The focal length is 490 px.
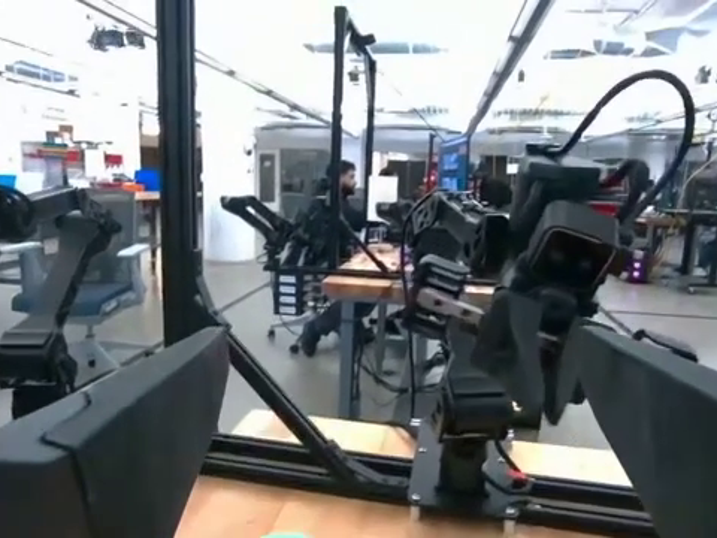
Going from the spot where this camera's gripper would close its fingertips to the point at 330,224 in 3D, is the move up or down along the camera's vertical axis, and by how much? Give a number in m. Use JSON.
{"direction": "up", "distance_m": 0.208}

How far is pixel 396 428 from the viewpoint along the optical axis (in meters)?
0.761

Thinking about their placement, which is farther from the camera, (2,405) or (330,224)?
(2,405)

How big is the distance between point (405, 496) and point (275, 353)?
2677 millimetres

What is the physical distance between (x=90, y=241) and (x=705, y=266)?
6.352 meters

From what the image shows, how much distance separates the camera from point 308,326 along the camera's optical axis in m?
3.122

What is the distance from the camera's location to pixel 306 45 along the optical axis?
493.1cm

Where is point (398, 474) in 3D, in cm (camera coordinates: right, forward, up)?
(5.2, 63.0, -26.8)

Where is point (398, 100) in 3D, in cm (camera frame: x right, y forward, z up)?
(41.6, 503.4, 175.3)

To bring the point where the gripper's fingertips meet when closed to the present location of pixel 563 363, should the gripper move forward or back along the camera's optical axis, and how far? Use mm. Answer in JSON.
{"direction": "forward", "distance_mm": 181}

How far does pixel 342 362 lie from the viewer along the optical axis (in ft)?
6.715

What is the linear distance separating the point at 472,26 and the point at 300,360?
3355 mm

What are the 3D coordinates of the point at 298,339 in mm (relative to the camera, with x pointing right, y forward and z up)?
(-399, 3226, -470)

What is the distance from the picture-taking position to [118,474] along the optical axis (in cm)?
6.7

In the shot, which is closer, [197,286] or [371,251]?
[197,286]

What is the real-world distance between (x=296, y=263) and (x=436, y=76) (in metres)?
3.550

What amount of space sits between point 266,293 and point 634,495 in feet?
13.764

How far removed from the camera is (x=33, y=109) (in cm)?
476.0

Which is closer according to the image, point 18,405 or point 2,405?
point 18,405

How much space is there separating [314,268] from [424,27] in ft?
11.045

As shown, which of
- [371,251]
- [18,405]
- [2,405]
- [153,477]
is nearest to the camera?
[153,477]

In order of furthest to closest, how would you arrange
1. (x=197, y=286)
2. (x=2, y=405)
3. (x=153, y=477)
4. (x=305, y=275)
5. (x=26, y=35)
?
(x=26, y=35) → (x=2, y=405) → (x=305, y=275) → (x=197, y=286) → (x=153, y=477)

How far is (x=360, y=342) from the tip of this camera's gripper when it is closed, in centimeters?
197.9

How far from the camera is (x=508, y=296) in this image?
31.0 cm

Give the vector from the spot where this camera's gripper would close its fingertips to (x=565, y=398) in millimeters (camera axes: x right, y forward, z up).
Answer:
(107, 167, -56)

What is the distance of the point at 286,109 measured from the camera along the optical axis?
5.269 m

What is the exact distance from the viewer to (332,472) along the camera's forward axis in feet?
1.997
